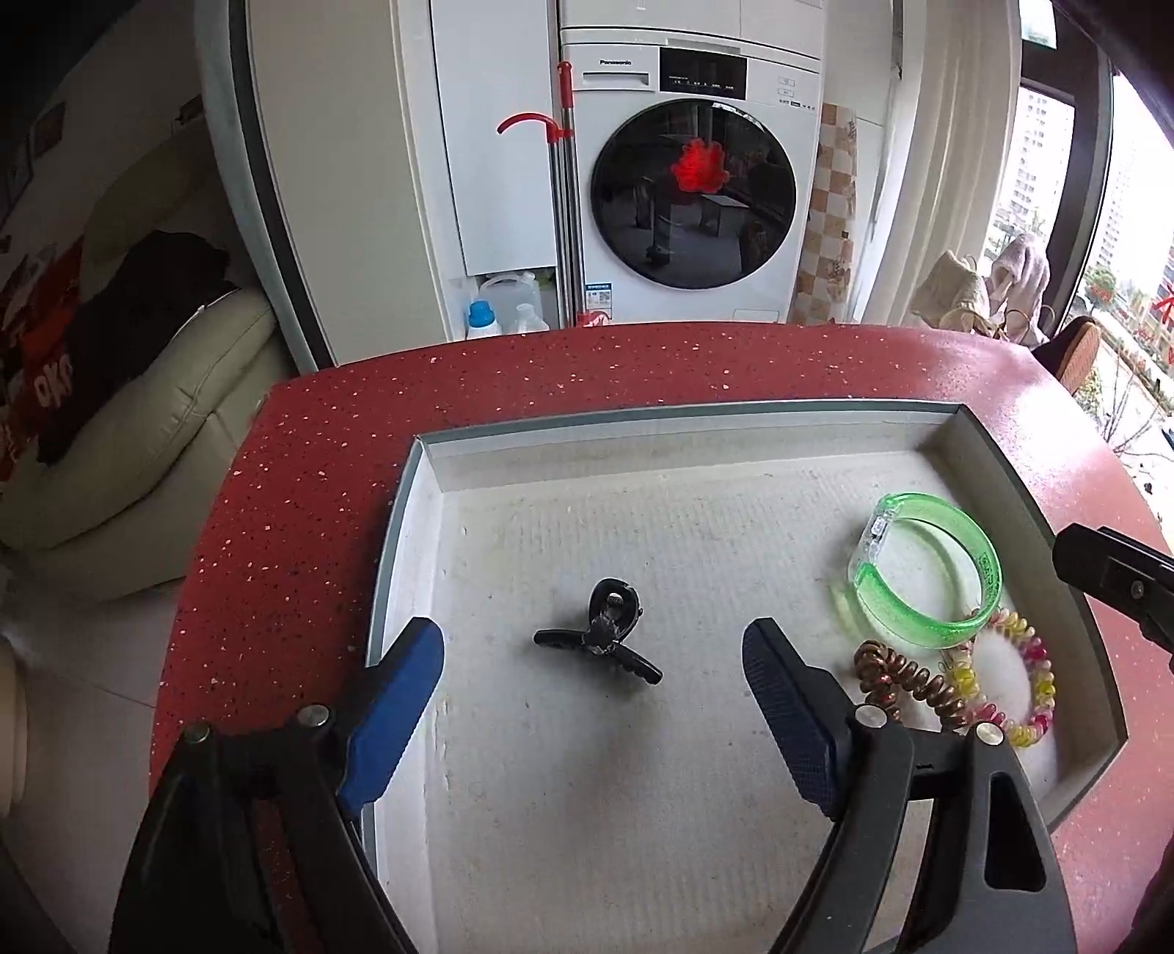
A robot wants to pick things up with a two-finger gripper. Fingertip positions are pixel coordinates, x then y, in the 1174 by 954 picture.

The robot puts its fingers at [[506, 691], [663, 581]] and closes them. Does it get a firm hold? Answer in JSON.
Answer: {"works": true}

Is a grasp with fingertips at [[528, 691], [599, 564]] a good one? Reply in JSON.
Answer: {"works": true}

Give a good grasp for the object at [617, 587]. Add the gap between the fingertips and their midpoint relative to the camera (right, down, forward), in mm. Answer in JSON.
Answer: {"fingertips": [[593, 738], [619, 553]], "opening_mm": 72, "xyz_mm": [6, 47, 152]}

